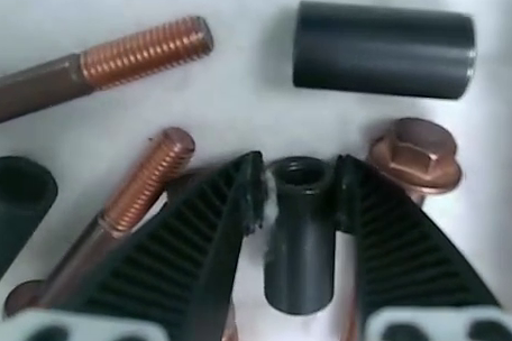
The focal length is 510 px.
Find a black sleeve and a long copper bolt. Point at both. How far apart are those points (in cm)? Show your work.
Black sleeve: at (299, 254), depth ≈ 12.7 cm
Long copper bolt: at (73, 77), depth ≈ 11.4 cm
Difference in the image plane ≈ 6.7 cm
Depth difference = 12.7 − 11.4 = 1.3 cm
Distance = √(difference in the image plane² + depth difference²) = √(6.7² + 1.3²) = 6.8 cm
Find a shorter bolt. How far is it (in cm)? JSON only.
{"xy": [145, 175], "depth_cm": 12.7}
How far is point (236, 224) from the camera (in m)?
0.116
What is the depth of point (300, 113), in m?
0.125
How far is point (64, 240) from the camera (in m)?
0.145
